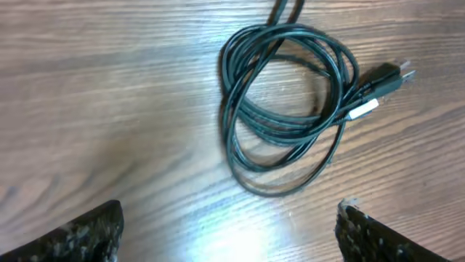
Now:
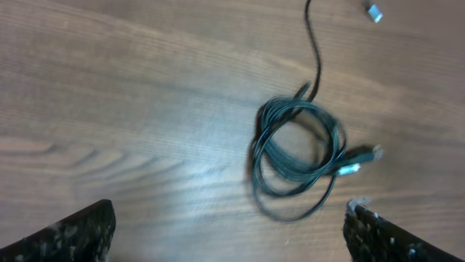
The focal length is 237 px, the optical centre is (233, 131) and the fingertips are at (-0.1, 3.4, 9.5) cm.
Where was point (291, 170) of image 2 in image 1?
[280, 137]
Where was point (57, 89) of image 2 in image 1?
out of view
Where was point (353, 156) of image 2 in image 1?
[370, 89]
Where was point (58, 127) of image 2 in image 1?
out of view
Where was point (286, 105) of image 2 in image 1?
[257, 40]
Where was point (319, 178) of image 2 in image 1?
[321, 133]
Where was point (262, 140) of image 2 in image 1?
[233, 101]
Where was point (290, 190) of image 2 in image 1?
[282, 157]
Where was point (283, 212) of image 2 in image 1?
[280, 180]
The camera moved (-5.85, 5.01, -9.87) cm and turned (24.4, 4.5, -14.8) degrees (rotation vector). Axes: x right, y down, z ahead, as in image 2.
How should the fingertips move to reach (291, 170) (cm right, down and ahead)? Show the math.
In image 1: (280, 137)
Lens distortion: small
Corrected for the turn = (280, 137) rotated by (-24.4, -4.5, 14.8) degrees = (248, 255)
Disparity in y = 255 - 170 = 85 px
Pixels from centre = 255 - 131 = 124 px
Depth = (focal length * move down - pixels from centre * move ahead) / disparity = (237 * 5.01 - 124 * (-9.87)) / 85 = (1187.37 - (-1223.88)) / 85 = 2411.25 / 85 = 28.4 cm
Right of the camera = (x - centre x) * depth / focal length = (291 - 233) * 28.4 / 237 = 7.0 cm
Down from the camera = (y - centre y) * depth / focal length = (170 - 131) * 28.4 / 237 = 4.7 cm
From the fingertips = (right, down, depth) - fingertips = (7.0, 4.7, 28.4) - (-0.1, 3.4, 9.5) = (7.1, 1.3, 18.9) cm
Would the fingertips close on that exact spot? no
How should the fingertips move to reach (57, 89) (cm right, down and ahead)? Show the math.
In image 1: out of view, so can't triangulate
Depth: about 25.4 cm
Right of the camera: about -19.1 cm
Down from the camera: about -4.6 cm
From the fingertips = (right, down, depth) - fingertips = (-19.1, -4.6, 25.4) - (-0.1, 3.4, 9.5) = (-19.0, -8.0, 15.9) cm
Would the fingertips close on that exact spot? no
